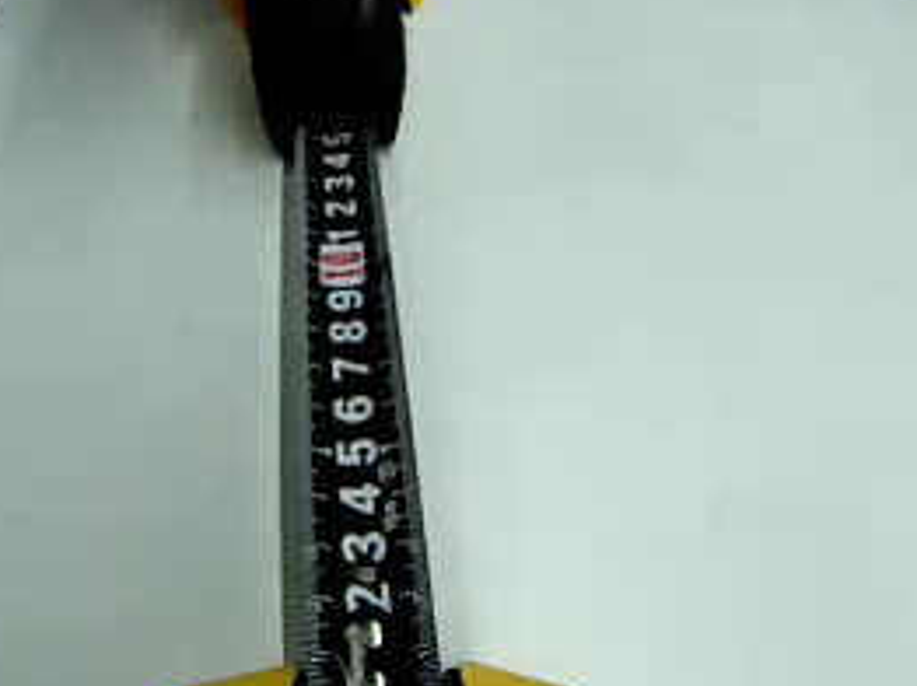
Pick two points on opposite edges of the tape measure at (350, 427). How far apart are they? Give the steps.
Physical size ≈ 2.3 cm
Opposite edges: (289, 434), (407, 421)
Size in the image = √((407 - 289)² + (434 - 421)²) = 119 px
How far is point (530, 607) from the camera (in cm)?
13.3
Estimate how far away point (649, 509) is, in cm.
14.5
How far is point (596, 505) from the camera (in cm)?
14.6
